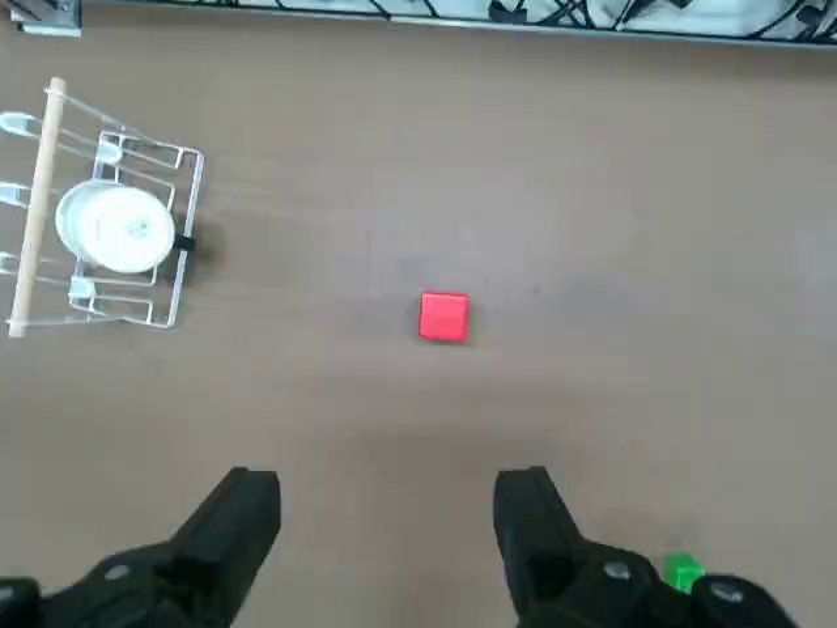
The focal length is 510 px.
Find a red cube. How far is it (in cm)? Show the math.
Position in the image: (442, 319)
Opposite edges: (442, 340), (444, 293)
Span in pixels = √((444 - 442)² + (340 - 293)²) = 47 px
Physical span ≈ 5.5 cm
Depth = focal length × physical span / span in pixels = 510 × 5.5 / 47 = 59.7 cm
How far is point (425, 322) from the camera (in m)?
0.594
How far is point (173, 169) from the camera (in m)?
0.646
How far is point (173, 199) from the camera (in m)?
0.648
